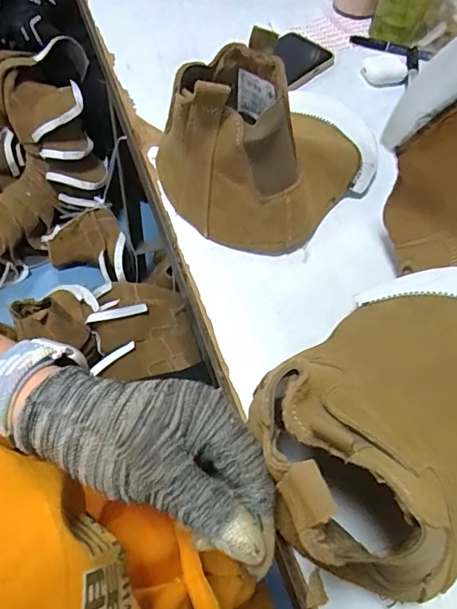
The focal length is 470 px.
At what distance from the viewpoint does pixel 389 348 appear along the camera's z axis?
0.315 m

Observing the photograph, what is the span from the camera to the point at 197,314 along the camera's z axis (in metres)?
0.408

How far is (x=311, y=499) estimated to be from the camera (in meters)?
0.191

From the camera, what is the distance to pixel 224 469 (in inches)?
9.40

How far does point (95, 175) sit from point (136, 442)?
46.88 inches

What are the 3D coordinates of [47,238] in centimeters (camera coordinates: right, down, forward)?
(-51.8, -18.9, 135.5)

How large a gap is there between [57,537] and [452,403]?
241 mm

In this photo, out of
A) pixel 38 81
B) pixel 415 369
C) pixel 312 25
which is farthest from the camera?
pixel 38 81

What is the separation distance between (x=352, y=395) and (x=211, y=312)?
160 millimetres

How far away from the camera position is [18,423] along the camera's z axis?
0.799 feet

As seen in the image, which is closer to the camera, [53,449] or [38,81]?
[53,449]

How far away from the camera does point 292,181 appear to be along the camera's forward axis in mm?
393

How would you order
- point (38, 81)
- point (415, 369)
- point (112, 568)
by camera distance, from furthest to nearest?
point (38, 81)
point (415, 369)
point (112, 568)

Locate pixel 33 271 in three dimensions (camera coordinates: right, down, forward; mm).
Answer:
(-562, -96, 1368)

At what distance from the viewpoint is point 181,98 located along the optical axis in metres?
0.353

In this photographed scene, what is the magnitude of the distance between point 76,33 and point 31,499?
1.431 m

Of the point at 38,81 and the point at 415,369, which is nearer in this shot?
the point at 415,369

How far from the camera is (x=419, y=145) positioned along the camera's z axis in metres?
0.343

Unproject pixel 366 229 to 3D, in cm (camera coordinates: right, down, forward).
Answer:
(13.5, -7.3, 46.6)

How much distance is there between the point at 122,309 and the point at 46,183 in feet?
1.579

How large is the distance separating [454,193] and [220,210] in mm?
185

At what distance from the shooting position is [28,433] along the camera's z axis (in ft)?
0.799

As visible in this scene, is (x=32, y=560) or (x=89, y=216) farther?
(x=89, y=216)
